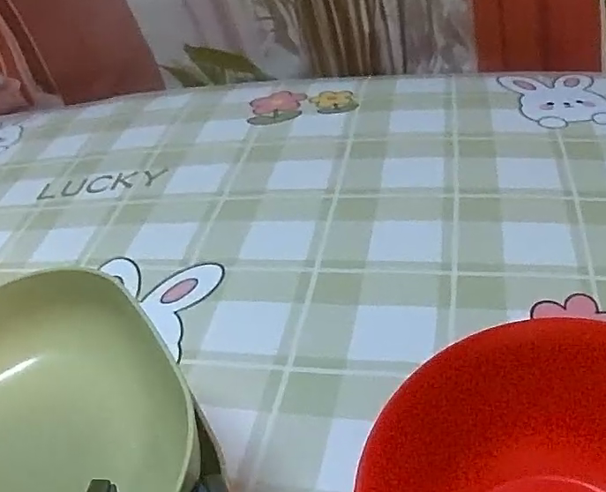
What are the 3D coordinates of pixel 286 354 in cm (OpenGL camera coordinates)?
(-0.7, -4.6, -28.2)

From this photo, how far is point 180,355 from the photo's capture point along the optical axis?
29.0cm

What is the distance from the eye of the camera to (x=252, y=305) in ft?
1.012

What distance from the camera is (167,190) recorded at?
0.405m

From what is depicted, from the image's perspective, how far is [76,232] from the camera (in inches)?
15.23

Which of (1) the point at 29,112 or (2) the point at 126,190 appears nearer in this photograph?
(2) the point at 126,190

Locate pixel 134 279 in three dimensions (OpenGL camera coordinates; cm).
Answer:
(-8.8, -1.7, -33.8)

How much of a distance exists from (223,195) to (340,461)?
200 mm

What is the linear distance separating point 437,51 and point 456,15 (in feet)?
0.127

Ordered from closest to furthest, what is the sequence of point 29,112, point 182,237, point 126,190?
1. point 182,237
2. point 126,190
3. point 29,112

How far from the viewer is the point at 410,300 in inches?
11.65

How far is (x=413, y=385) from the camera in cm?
18.3

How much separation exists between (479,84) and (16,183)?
0.349m

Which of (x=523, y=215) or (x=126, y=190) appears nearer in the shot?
(x=523, y=215)

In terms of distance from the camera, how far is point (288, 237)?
0.346m

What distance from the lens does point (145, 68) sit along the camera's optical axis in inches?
23.41

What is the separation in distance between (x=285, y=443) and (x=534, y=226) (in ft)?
0.561

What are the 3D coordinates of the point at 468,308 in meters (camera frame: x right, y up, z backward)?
(0.074, -0.025, -0.285)

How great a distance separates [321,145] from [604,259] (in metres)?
0.193

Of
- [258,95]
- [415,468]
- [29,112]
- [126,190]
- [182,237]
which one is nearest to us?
[415,468]

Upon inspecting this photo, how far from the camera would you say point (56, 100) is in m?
0.629

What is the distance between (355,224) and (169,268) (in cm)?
10.0

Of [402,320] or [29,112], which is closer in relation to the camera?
[402,320]
